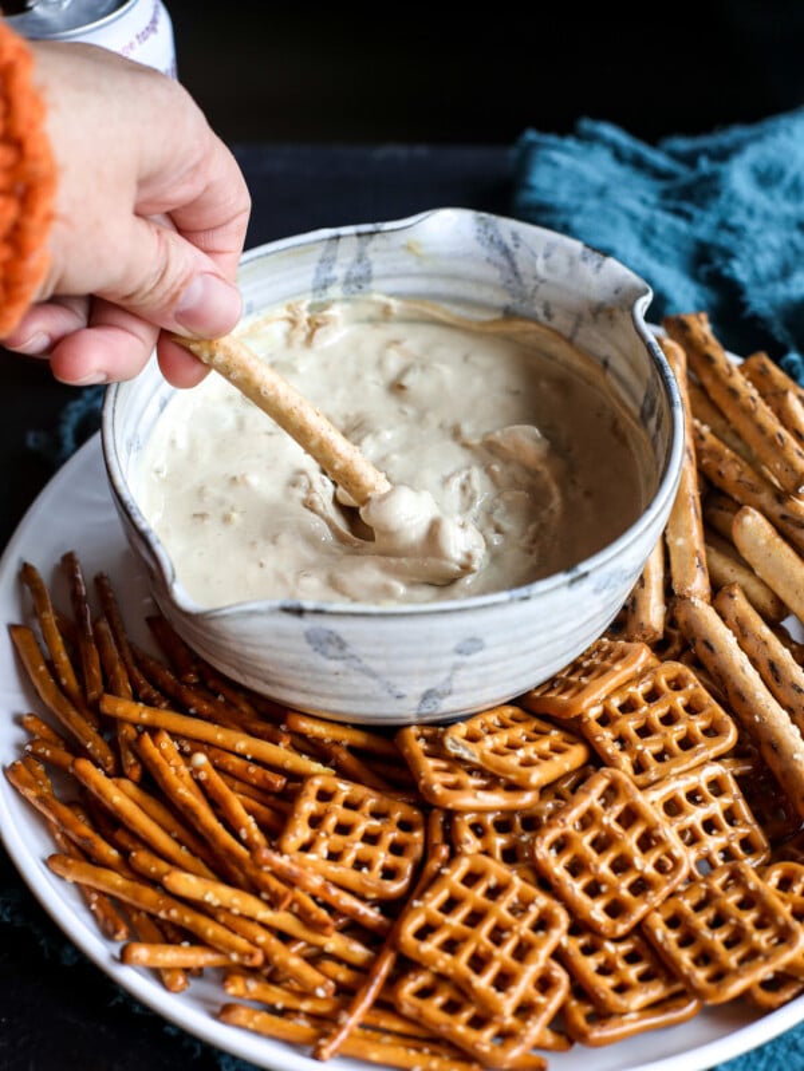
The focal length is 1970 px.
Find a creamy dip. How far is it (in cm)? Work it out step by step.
Pixel: (424, 425)
Edge pixels: (134, 489), (641, 433)
Span in the image = √((641 − 134)² + (489 − 433)²) = 510 px
True span ≈ 13.5 cm
Distance = focal length × true span ÷ span in the image = 1970 × 13.5 ÷ 510 = 52.1 cm
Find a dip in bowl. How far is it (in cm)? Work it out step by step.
Pixel: (440, 434)
Edge pixels: (158, 603), (653, 338)
Span in the image = √((653 − 158)² + (603 − 338)²) = 561 px
True span ≈ 14.8 cm
Distance = focal length × true span ÷ span in the image = 1970 × 14.8 ÷ 561 = 52.0 cm
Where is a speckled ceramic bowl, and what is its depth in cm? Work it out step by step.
Pixel: (452, 631)
Edge pixels: (311, 707), (556, 233)
Span in the image = √((556 − 311)² + (707 − 233)²) = 534 px
True span ≈ 12.9 cm
Distance = focal length × true span ÷ span in the image = 1970 × 12.9 ÷ 534 = 47.6 cm
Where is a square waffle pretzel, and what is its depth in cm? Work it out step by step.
Pixel: (483, 931)
Edge pixels: (418, 900), (546, 961)
Span in the image = √((546 − 418)² + (961 − 900)²) = 142 px
True span ≈ 3.2 cm
Distance = focal length × true span ÷ span in the image = 1970 × 3.2 ÷ 142 = 44.4 cm
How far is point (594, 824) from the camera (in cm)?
46.7
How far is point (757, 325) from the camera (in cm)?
63.9
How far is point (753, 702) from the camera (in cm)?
49.4
